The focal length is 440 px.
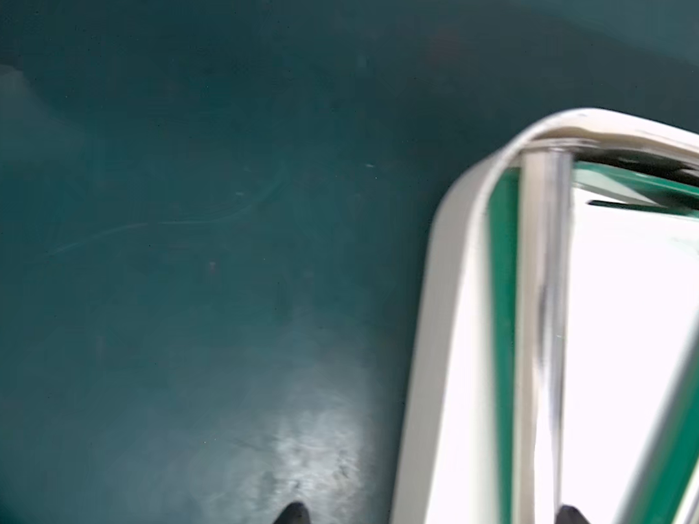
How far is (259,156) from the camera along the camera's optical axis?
0.711 ft

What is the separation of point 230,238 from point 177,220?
0.023 metres

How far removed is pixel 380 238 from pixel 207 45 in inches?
4.30

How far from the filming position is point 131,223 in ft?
0.706

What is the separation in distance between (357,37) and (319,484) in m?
0.210

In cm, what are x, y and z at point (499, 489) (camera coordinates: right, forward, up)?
(7.7, 20.9, -11.0)

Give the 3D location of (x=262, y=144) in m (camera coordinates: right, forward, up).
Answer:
(-0.038, 0.217, 0.051)

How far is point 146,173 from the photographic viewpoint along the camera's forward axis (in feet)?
0.703

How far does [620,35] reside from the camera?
0.223 meters

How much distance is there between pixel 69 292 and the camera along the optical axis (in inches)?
8.48

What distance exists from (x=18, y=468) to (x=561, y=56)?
319mm

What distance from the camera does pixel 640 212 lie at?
226mm

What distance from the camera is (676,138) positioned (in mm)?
149

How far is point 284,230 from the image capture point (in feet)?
0.720

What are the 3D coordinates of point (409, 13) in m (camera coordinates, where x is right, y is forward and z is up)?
(0.031, 0.216, 0.112)

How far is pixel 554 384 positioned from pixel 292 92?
17.2 cm

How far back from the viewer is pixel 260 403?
0.736 feet

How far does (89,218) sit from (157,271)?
0.033 meters
